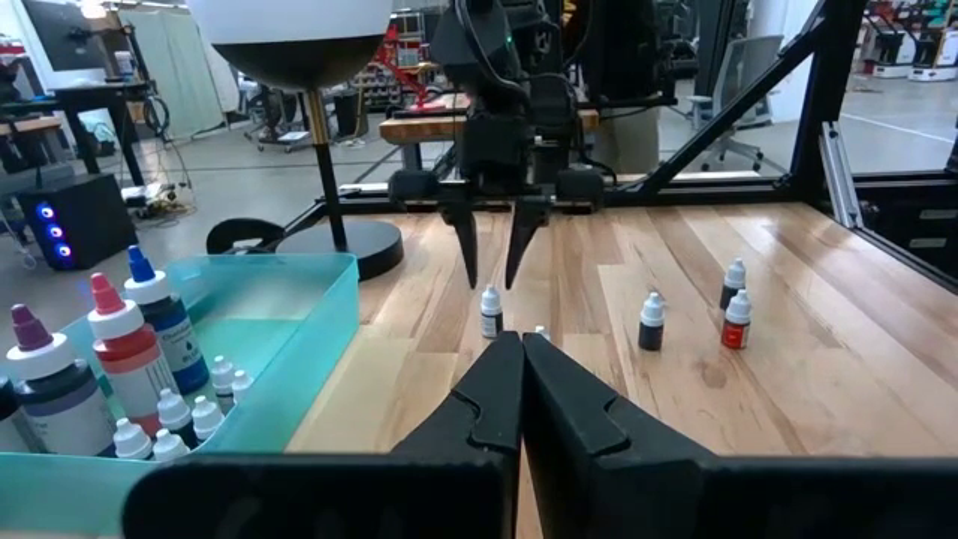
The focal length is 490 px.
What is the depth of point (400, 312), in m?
0.487
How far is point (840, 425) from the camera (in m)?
0.310
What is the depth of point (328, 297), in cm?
38.7
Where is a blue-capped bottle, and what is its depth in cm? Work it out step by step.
Pixel: (147, 285)
Edge pixels: (127, 250), (202, 385)
Apparent size = sqrt((202 - 127)^2 + (385 - 250)^2) = 154 px
True size: about 11.3 cm
Depth = focal length * true size / apparent size = 490 * 11.3 / 154 = 36.0 cm
